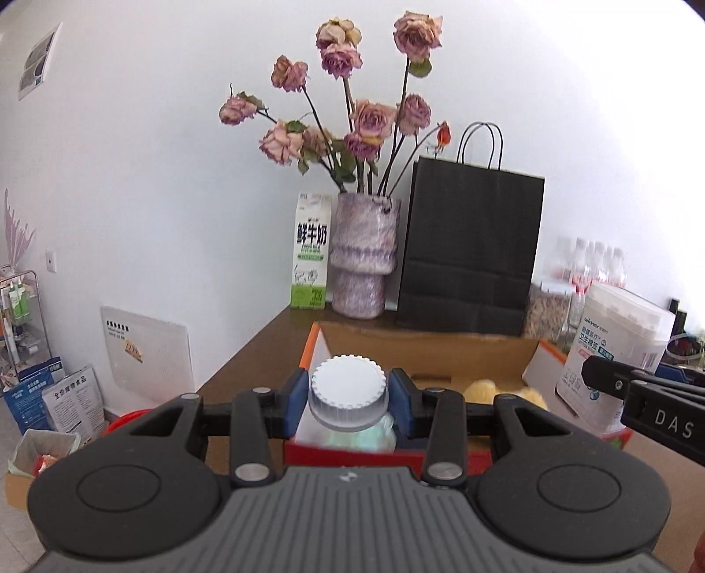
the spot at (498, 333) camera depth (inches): 24
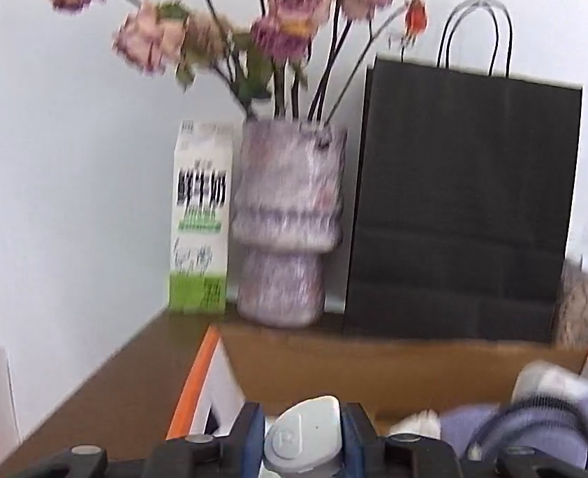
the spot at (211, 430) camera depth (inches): 12
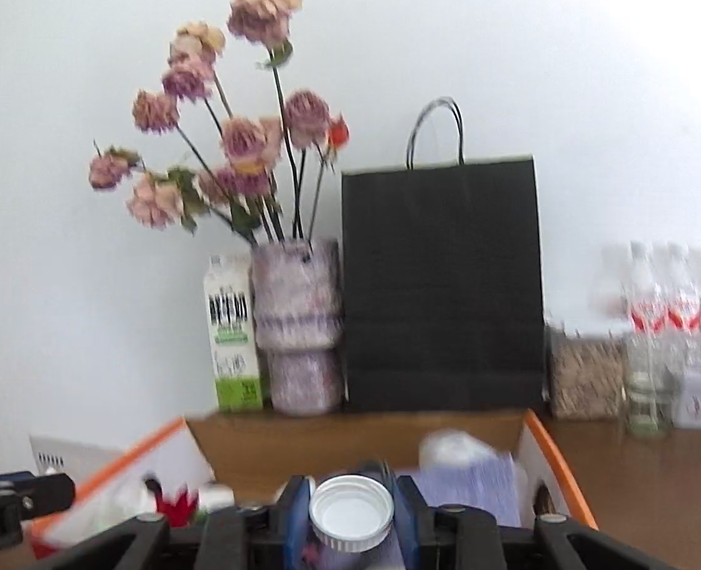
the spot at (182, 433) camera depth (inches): 16
